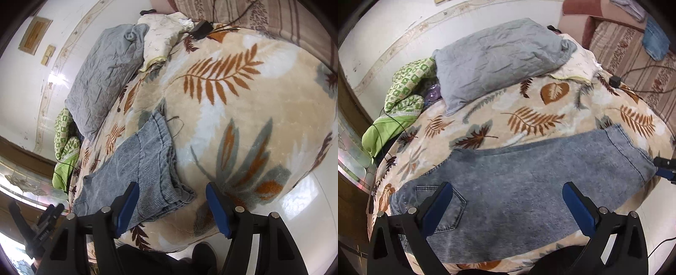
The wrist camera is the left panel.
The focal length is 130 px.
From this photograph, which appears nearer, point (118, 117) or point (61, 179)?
point (118, 117)

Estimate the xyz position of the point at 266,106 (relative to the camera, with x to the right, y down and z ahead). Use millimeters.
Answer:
(114, -50, 118)

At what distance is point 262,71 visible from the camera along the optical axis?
4.83 inches

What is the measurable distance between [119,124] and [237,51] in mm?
393

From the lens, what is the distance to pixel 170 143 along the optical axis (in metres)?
0.18

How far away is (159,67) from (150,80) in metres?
0.07

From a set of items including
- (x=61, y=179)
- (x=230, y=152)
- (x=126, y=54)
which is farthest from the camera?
(x=61, y=179)

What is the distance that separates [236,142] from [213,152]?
1.23 inches

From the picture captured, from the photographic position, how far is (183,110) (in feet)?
0.69

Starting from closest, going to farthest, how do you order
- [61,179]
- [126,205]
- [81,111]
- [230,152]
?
1. [126,205]
2. [230,152]
3. [81,111]
4. [61,179]

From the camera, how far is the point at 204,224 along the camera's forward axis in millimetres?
142

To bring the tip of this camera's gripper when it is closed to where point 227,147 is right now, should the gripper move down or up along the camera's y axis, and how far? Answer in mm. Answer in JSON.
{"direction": "up", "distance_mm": 38}

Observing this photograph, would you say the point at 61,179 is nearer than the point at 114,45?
No

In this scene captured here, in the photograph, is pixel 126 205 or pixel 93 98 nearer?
pixel 126 205

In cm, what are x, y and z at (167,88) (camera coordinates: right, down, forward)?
(-0.8, -13.5, 27.1)

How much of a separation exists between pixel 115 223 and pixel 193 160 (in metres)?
0.12

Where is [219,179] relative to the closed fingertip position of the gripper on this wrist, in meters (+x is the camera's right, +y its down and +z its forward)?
(0.055, -0.001, 0.012)

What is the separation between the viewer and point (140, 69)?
468mm

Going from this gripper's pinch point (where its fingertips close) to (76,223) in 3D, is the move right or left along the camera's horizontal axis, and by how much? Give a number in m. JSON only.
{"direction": "left", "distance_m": 0.061}

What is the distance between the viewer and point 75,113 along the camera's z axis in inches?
23.16

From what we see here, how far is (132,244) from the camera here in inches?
8.42

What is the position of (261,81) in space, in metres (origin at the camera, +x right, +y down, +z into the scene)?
(0.120, -0.090, 0.125)

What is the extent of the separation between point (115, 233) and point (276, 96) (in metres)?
0.20

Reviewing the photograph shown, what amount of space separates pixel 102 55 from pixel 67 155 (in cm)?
66.3

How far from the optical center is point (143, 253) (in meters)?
0.22

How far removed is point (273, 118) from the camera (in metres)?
0.11

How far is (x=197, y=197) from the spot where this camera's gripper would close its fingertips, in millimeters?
45
